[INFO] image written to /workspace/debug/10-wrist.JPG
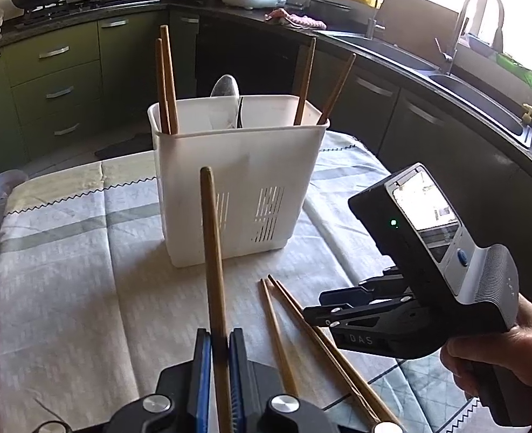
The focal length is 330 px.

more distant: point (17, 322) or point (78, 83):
Point (78, 83)
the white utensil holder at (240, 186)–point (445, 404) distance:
296 mm
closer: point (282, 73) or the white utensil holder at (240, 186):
The white utensil holder at (240, 186)
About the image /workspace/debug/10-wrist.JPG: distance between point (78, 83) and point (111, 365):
1617 mm
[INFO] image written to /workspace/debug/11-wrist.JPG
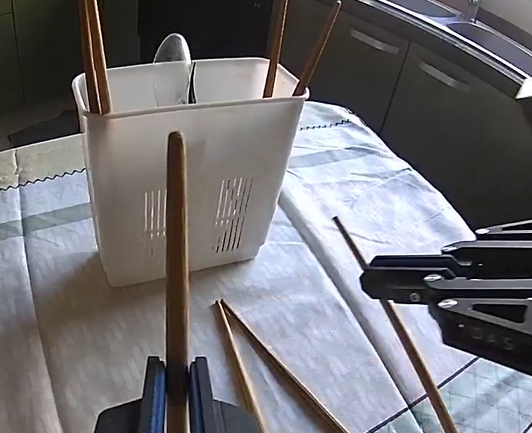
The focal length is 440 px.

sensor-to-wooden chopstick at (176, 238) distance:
137 mm
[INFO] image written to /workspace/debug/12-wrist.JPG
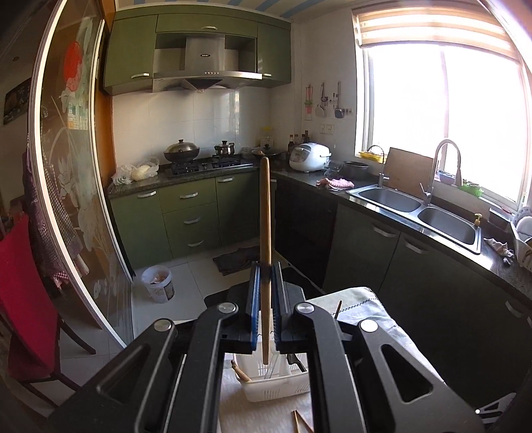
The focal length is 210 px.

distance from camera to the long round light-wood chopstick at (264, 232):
139 mm
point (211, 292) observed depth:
1471 mm
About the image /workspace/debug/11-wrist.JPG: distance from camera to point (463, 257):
228 mm
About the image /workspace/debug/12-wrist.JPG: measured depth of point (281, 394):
252 mm
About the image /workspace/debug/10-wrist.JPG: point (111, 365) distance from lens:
242 mm
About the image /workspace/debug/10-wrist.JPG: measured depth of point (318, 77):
1074 mm
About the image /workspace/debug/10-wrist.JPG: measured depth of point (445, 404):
262 mm
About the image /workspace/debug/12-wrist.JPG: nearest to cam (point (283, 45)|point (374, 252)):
Point (374, 252)
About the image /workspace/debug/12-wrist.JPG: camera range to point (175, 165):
1680 mm
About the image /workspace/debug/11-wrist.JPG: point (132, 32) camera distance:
1586 mm
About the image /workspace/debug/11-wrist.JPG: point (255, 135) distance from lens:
283 mm
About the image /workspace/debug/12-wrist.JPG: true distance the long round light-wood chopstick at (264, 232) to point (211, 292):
1500 mm
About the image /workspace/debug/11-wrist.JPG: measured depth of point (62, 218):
376 mm
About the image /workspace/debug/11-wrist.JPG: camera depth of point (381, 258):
247 mm
